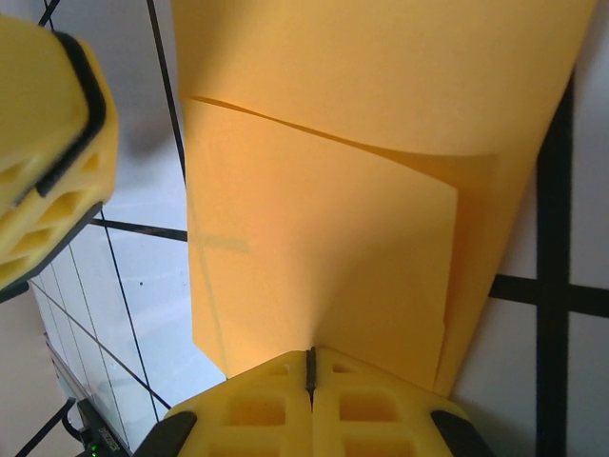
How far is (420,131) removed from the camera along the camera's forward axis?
0.060m

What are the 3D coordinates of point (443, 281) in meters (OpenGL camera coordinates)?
(0.024, -0.008, -0.064)

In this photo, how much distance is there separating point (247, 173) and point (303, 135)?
0.022 meters

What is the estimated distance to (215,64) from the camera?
0.092 metres

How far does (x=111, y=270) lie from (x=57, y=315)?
10.60 inches

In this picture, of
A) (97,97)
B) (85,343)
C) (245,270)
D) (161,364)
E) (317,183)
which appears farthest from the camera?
(85,343)

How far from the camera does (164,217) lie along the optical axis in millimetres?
139

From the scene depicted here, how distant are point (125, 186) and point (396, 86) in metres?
0.134

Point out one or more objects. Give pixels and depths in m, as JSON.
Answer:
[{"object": "sheet", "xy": [333, 239], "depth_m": 0.080}]

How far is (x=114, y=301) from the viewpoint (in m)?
0.221

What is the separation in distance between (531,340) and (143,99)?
12.9cm

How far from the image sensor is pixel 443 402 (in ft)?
0.215

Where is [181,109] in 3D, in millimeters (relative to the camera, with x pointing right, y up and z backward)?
(-36, 36, -111)

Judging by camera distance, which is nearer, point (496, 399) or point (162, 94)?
point (496, 399)

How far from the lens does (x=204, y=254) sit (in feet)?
0.405

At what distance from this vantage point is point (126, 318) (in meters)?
0.215

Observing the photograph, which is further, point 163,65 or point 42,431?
point 42,431

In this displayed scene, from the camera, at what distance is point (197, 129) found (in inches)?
4.15
